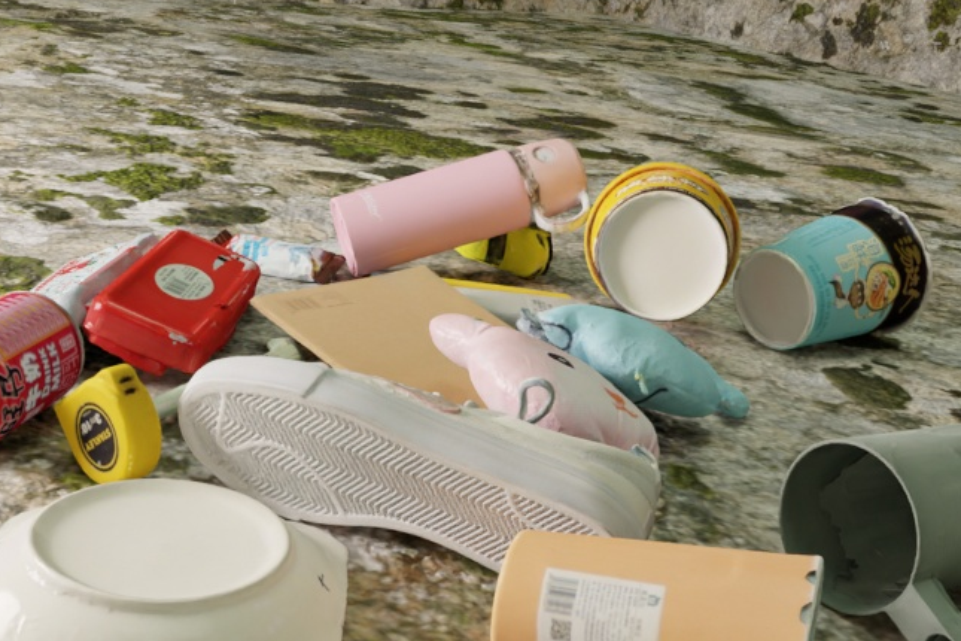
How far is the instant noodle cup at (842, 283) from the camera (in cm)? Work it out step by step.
Edges: (742, 323), (922, 243)
True size across the view ~ 14.9 cm
Size in the image = sqrt((922 - 742)**2 + (323 - 243)**2) = 197 px
Focal length ~ 1370 px
Depth = focal length * true size / size in the image = 1370 * 14.9 / 197 = 103.6 cm
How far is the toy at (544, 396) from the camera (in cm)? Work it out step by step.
Edges: (434, 346), (649, 419)
True size across the view ~ 12.7 cm
Size in the image = sqrt((649 - 434)**2 + (419 - 346)**2) = 227 px
Depth = focal length * true size / size in the image = 1370 * 12.7 / 227 = 76.6 cm
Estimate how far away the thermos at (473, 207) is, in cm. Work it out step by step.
Edges: (337, 238), (584, 169)
True size across the view ~ 20.2 cm
Size in the image = sqrt((584 - 337)**2 + (238 - 169)**2) = 256 px
Depth = focal length * true size / size in the image = 1370 * 20.2 / 256 = 108.1 cm
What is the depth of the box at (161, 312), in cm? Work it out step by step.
Edges: (67, 264), (221, 347)
True size across the view ~ 11.4 cm
Size in the image = sqrt((221 - 67)**2 + (347 - 264)**2) = 175 px
Depth = focal length * true size / size in the image = 1370 * 11.4 / 175 = 89.2 cm
